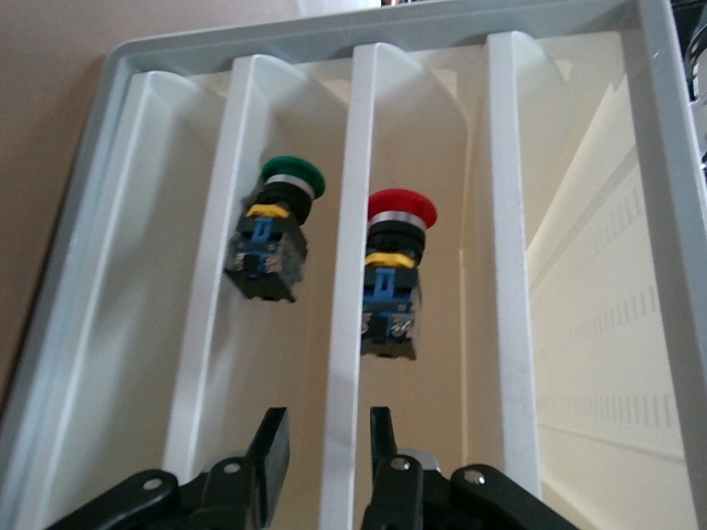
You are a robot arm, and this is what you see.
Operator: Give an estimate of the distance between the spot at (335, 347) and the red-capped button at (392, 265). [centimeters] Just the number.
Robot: 4.5
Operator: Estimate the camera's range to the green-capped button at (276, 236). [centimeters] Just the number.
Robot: 21.8
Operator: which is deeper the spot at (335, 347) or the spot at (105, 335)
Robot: spot at (105, 335)
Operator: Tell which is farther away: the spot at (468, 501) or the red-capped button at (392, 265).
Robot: red-capped button at (392, 265)
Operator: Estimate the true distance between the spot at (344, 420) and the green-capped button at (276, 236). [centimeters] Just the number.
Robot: 10.0
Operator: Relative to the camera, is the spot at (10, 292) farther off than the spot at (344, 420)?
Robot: Yes
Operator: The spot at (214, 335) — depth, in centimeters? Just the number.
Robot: 19.1
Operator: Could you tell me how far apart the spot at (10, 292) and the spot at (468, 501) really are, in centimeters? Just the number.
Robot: 20.9
